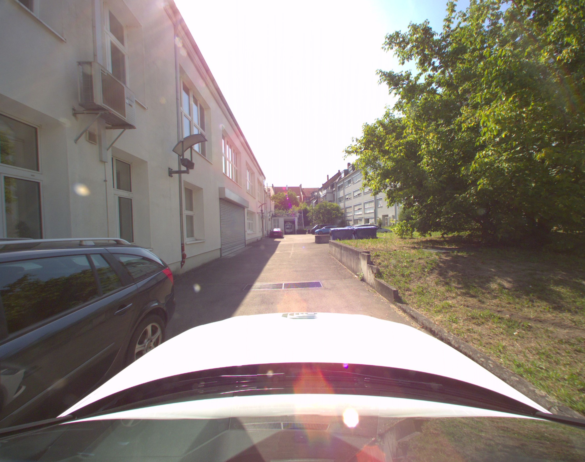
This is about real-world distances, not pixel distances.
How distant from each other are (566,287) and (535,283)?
0.33m

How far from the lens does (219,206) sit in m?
11.8

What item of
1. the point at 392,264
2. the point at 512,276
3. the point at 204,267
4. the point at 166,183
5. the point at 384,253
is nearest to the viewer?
the point at 512,276

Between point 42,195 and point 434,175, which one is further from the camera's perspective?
point 434,175

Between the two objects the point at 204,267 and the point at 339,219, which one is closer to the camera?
the point at 204,267

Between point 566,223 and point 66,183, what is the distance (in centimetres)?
985

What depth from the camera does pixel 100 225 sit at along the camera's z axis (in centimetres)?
427

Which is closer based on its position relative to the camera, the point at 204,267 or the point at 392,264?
the point at 392,264

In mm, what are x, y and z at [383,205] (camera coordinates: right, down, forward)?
(14373, -3916, 36072)

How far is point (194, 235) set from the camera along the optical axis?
9485 mm

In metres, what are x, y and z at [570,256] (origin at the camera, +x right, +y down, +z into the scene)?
(5.66, 0.54, 4.52)

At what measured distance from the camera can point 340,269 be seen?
773cm

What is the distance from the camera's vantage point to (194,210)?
9656mm

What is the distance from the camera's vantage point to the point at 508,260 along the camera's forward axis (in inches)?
180

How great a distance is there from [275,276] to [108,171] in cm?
490

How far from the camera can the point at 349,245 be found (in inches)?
335

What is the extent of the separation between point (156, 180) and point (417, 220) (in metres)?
8.01

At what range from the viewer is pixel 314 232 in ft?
137

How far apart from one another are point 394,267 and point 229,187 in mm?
11372

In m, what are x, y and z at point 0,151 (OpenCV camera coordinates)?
(-4.23, -1.11, 3.12)

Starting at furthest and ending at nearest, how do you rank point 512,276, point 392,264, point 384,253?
point 384,253, point 392,264, point 512,276

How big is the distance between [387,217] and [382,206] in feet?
10.4

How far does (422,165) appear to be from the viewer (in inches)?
228
